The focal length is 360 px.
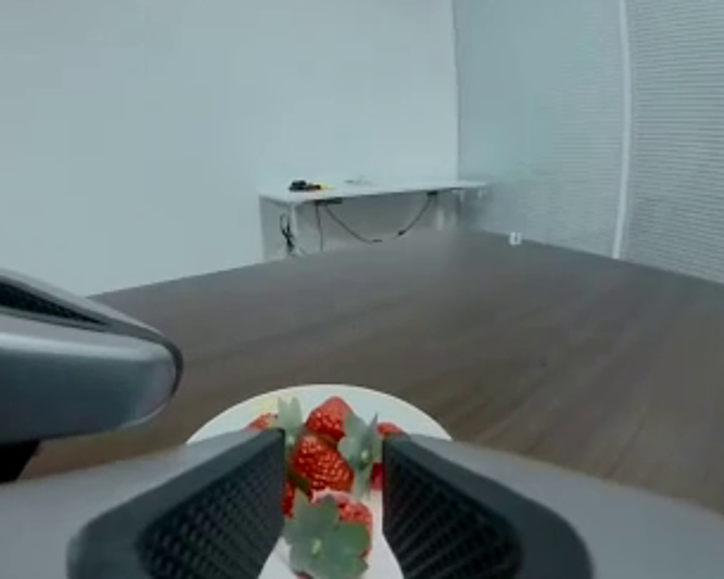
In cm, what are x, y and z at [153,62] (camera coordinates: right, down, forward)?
(-108.5, -117.9, 148.2)

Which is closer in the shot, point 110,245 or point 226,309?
point 226,309

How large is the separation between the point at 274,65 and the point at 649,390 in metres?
2.120

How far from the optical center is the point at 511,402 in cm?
24.1

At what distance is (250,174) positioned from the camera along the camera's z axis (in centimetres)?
187.1

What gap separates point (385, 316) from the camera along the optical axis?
0.380 m

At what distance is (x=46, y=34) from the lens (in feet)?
3.897

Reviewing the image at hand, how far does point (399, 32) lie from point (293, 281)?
86.22 inches

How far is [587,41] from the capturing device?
1.233m

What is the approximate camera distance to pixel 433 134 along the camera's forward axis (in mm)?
2144

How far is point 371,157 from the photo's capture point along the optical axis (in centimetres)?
212.2

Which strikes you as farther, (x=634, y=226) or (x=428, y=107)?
(x=428, y=107)

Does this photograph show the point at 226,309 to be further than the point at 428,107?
No

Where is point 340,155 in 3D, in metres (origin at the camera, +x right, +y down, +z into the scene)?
(-0.123, -0.801, 2.041)

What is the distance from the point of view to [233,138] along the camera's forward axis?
177.9cm

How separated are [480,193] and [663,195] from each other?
3.410 ft

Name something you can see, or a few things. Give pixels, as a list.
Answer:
- strawberry (331, 539)

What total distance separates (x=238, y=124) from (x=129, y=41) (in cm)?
75.4
